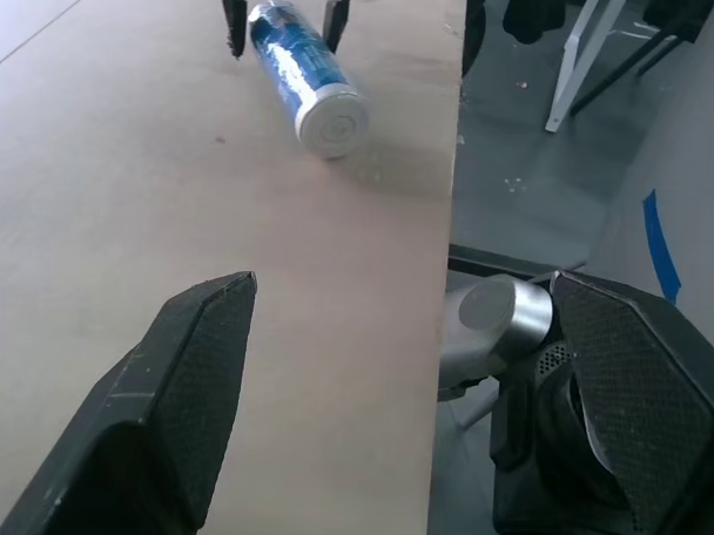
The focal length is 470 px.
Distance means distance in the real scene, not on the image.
> What's the length of the vector from the point at column 613, row 414 to the point at column 210, row 400?
6.6 centimeters
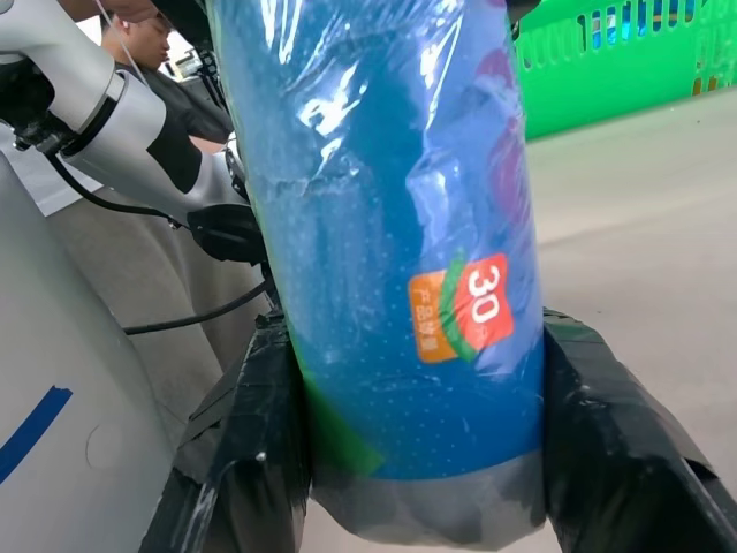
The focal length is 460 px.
> What's the length of the vector from the point at column 599, row 369 to the point at column 55, row 411?
20.6 centimeters
